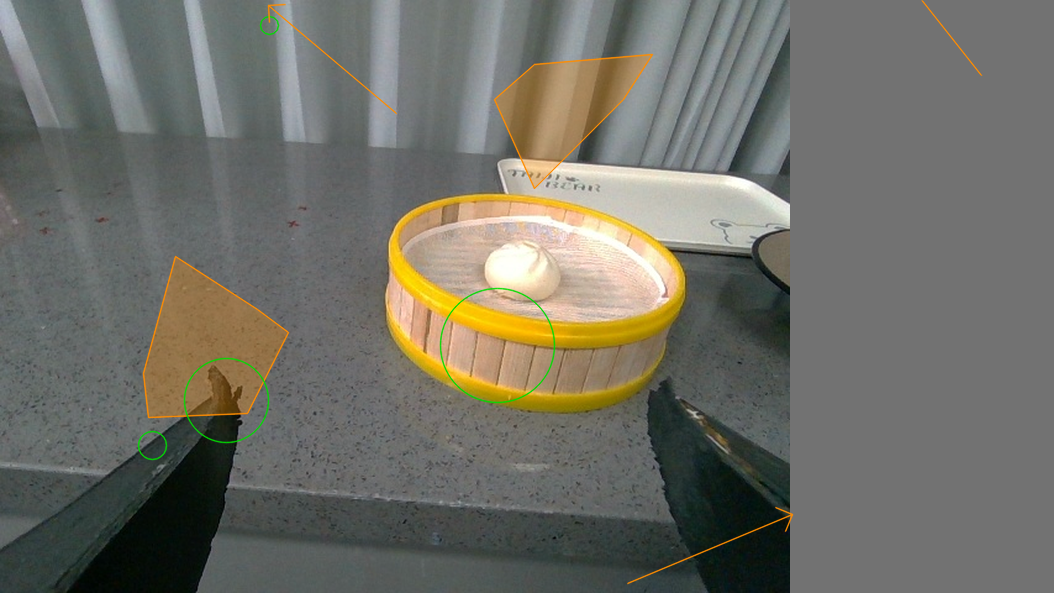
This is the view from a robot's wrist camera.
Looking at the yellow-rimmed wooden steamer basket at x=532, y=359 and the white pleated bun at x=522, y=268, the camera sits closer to the yellow-rimmed wooden steamer basket.
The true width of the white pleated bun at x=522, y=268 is 2.2 inches.
